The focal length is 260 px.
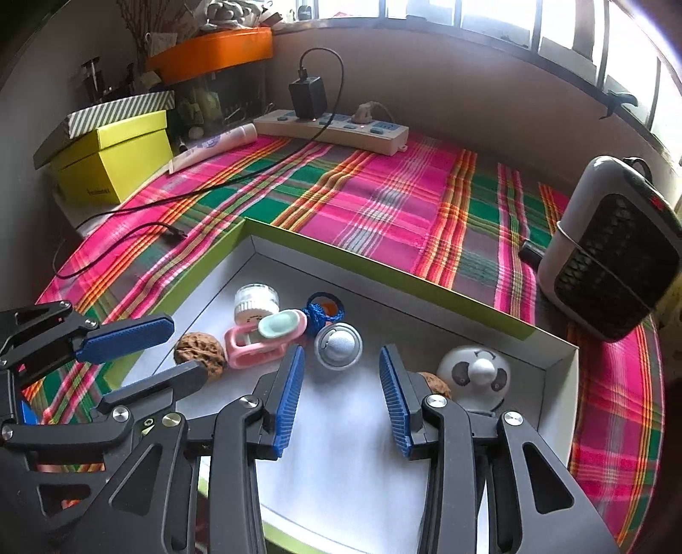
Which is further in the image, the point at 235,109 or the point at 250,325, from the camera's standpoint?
the point at 235,109

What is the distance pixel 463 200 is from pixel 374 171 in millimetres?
108

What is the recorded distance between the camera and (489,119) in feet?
1.073

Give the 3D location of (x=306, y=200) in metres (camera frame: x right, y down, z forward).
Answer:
(-0.031, -0.082, 0.244)

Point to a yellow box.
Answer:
(113,159)

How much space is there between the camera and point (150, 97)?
0.261 meters

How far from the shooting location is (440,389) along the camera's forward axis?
0.372 ft

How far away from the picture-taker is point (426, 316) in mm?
156

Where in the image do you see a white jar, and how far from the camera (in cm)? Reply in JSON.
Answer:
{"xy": [255, 301], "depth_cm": 14.0}

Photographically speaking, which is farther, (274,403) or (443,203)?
(443,203)

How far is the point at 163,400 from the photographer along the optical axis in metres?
0.083

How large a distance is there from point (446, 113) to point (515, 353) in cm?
41.8

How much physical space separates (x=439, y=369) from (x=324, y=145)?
0.327 meters

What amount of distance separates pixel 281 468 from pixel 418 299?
122 mm

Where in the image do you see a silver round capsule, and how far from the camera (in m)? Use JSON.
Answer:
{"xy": [337, 345], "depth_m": 0.123}

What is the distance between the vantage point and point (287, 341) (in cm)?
13.6

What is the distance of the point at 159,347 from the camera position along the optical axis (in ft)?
0.443

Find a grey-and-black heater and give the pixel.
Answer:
(614,251)

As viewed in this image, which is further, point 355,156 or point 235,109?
point 235,109

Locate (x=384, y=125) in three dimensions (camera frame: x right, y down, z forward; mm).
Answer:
(67, -237, 331)

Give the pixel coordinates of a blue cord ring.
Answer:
[322, 307]

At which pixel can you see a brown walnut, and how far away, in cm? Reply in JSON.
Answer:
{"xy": [199, 354], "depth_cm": 11.9}

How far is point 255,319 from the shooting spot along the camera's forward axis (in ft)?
0.457
